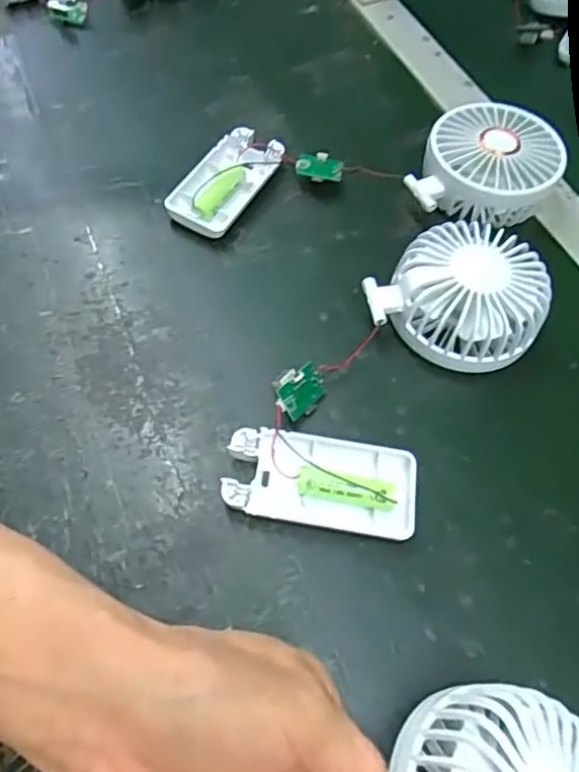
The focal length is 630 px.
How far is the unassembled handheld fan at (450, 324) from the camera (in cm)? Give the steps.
Opposite edges: (487, 223), (298, 523)
Actual span ≈ 19.3 cm
Apparent span = √((487 − 298)² + (523 − 223)²) = 355 px
Depth = focal length × actual span / apparent span = 630 × 19.3 / 355 = 34.3 cm
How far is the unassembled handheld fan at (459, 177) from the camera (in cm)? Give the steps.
Opposite edges: (176, 187), (566, 169)
Actual span ≈ 26.6 cm
Apparent span = √((566 − 176)² + (187 − 169)²) = 390 px
Depth = focal length × actual span / apparent span = 630 × 26.6 / 390 = 43.0 cm
